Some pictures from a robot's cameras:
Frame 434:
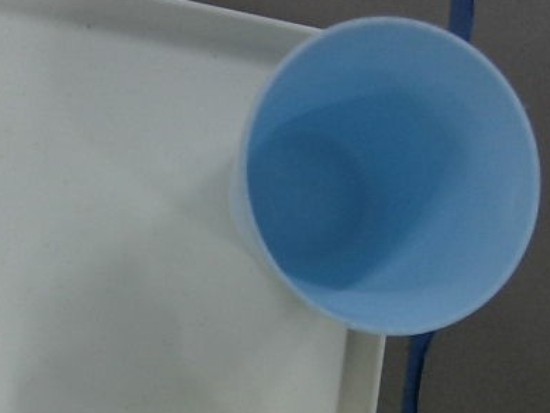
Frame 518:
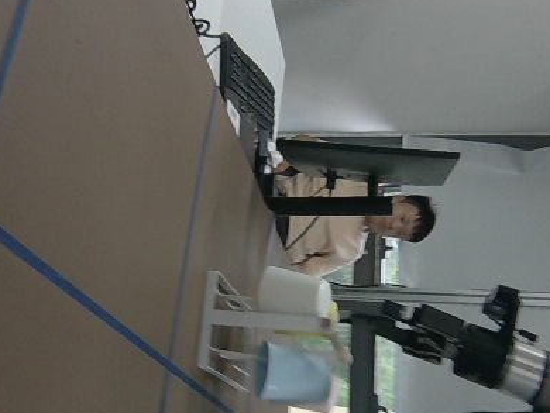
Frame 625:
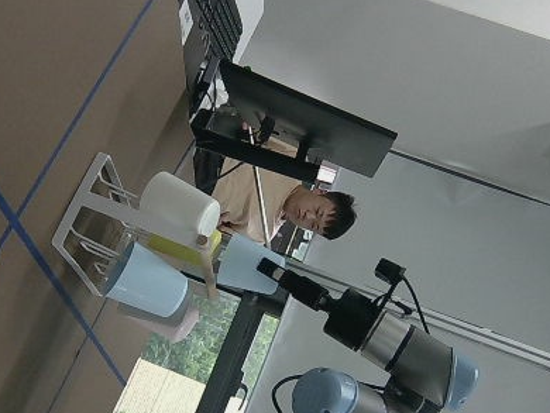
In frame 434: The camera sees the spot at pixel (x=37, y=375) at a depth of twenty-one centimetres.
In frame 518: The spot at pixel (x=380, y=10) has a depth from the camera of two hundred forty-nine centimetres.
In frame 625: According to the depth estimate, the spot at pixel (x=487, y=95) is two hundred sixty-four centimetres from the camera.
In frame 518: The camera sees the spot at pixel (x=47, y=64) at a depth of fifty centimetres.
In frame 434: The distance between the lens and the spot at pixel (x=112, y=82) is twenty-two centimetres.
